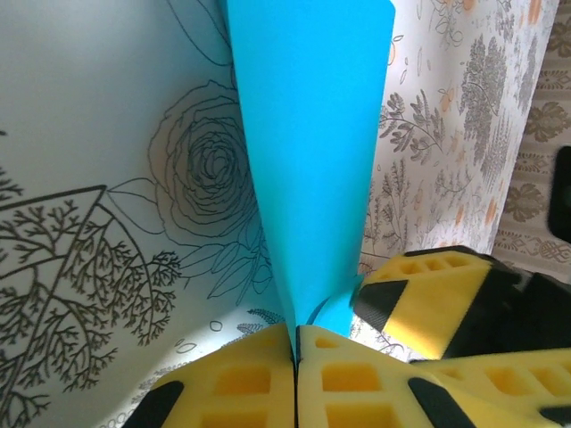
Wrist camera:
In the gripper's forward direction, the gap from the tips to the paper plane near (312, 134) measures 3.4cm.
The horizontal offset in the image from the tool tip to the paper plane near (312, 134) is 0.5cm right.
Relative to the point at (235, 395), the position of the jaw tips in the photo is higher.
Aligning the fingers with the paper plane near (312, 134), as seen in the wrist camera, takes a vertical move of 4.8cm up.
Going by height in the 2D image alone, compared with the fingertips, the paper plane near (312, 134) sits higher.
